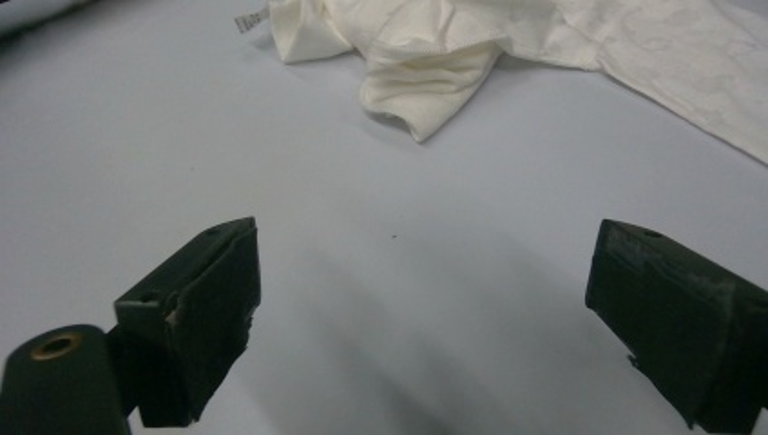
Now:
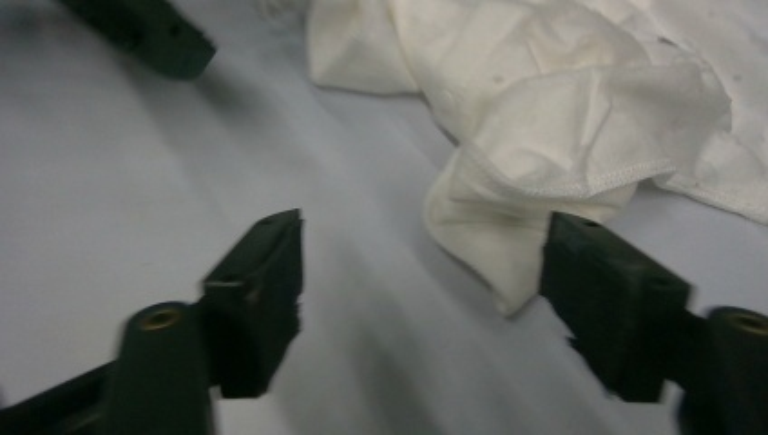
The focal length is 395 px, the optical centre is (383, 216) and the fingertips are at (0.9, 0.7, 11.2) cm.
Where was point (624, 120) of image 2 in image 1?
[466, 15]
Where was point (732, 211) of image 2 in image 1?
[573, 66]
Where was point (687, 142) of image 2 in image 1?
[528, 29]
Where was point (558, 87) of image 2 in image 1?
[421, 3]
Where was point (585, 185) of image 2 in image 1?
[443, 47]
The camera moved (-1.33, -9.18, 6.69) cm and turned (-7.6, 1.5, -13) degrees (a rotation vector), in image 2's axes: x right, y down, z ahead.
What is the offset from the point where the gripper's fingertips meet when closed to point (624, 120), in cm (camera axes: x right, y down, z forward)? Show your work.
Same point in image 1: (466, 15)
Lens distortion: small
Corrected for the turn = (466, 15) rotated by (7.6, -1.5, 13) degrees = (514, -29)
Shift in y = -29 - 120 = -149 px
Pixels from centre = -29 - 216 = -245 px
Depth = (focal length * move down - pixels from centre * move ahead) / shift = (395 * (-9.18) - (-245) * 6.69) / (-149) = (-3626.1 - (-1639.05)) / (-149) = -1987.05 / (-149) = 13.3 cm
Right of the camera = (x - centre x) * depth / focal length = (624 - 383) * 13.3 / 395 = 8.1 cm
Down from the camera = (y - centre y) * depth / focal length = (120 - 216) * 13.3 / 395 = -3.2 cm
From the fingertips = (right, down, depth) - fingertips = (8.1, -3.2, 13.3) - (0.9, 0.7, 11.2) = (7.2, -3.9, 2.1) cm
Would the fingertips close on that exact spot? no
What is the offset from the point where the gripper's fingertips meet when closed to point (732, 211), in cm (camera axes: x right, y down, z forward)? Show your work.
Same point in image 1: (573, 66)
Lens distortion: small
Corrected for the turn = (573, 66) rotated by (7.6, -1.5, 13) degrees = (606, 54)
Shift in y = 54 - 211 = -157 px
Pixels from centre = 54 - 216 = -162 px
Depth = (focal length * move down - pixels from centre * move ahead) / shift = (395 * (-9.18) - (-162) * 6.69) / (-157) = (-3626.1 - (-1083.78)) / (-157) = -2542.32 / (-157) = 16.2 cm
Right of the camera: about 14.5 cm
Down from the camera: about -0.2 cm
From the fingertips = (right, down, depth) - fingertips = (14.5, -0.2, 16.2) - (0.9, 0.7, 11.2) = (13.6, -0.9, 5.0) cm
Would the fingertips close on that exact spot? no
